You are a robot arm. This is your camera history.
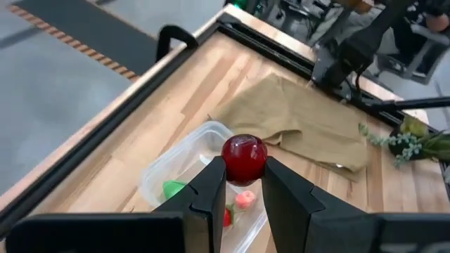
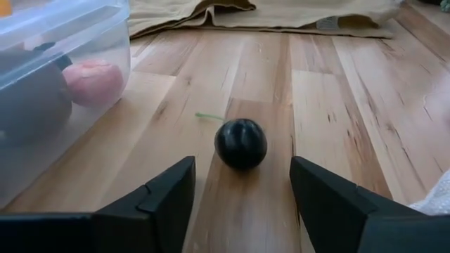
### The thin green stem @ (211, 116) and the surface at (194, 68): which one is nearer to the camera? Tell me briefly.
The thin green stem @ (211, 116) is closest.

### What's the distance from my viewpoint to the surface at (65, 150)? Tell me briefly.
I'd say 4.7 inches.

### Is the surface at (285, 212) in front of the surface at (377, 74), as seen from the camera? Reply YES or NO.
YES.

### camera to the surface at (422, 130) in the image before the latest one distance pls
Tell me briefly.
The depth is 21.2 inches.

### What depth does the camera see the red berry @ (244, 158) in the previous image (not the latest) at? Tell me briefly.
Maybe 3.8 inches.

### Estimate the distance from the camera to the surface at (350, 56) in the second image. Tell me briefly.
Approximately 8.2 inches.

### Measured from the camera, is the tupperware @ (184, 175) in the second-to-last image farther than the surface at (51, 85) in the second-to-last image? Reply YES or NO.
NO.

